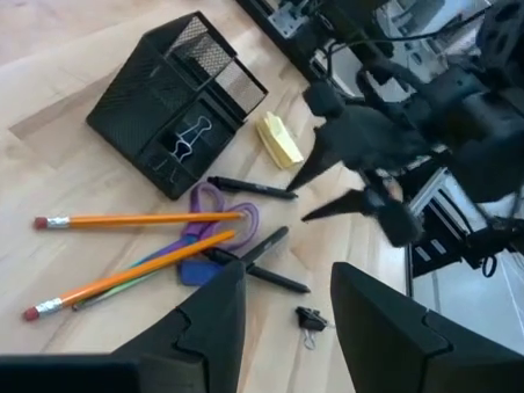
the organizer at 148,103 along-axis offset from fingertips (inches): 9.0
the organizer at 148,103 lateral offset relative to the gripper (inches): 4.0 left
